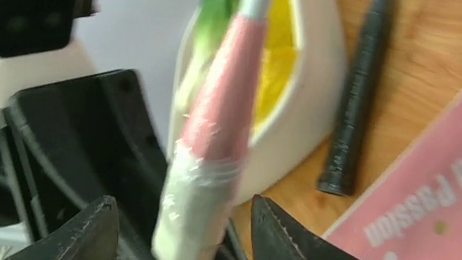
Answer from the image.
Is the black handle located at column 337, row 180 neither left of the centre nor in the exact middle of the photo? yes
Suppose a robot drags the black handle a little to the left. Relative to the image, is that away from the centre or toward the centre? toward the centre
